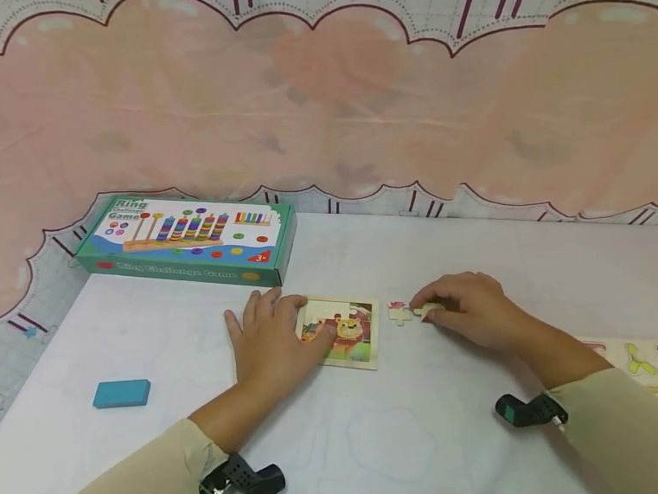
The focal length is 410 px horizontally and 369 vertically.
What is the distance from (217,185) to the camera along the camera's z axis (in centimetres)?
66.9

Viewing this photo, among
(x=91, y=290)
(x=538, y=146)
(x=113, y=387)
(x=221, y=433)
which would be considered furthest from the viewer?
(x=91, y=290)

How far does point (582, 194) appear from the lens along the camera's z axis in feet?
2.072

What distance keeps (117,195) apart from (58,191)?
0.109 m

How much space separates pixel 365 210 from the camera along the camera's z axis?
2.254 feet

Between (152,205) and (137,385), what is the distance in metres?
0.309

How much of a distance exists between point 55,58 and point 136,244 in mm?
280

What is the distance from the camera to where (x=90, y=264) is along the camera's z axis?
606 millimetres

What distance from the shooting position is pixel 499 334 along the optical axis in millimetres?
470

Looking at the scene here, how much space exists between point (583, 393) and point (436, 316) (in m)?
0.185

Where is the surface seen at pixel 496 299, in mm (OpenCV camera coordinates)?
(194, 68, 498)

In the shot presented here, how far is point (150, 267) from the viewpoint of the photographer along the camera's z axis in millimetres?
596

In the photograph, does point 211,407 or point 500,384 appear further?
point 500,384

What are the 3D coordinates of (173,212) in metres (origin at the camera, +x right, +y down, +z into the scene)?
(-0.246, -0.061, 0.640)

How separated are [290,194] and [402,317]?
0.924 feet

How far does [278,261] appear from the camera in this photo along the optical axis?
59.4 cm

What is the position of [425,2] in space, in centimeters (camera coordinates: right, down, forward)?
(9.5, -26.6, 40.4)

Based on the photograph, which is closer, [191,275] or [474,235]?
[191,275]

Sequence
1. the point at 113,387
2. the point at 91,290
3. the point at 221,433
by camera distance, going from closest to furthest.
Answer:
the point at 221,433 < the point at 113,387 < the point at 91,290

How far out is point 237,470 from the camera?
16.02 inches

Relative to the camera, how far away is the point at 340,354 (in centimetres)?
53.2

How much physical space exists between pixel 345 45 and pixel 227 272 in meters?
0.358

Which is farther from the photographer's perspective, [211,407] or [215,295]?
[215,295]
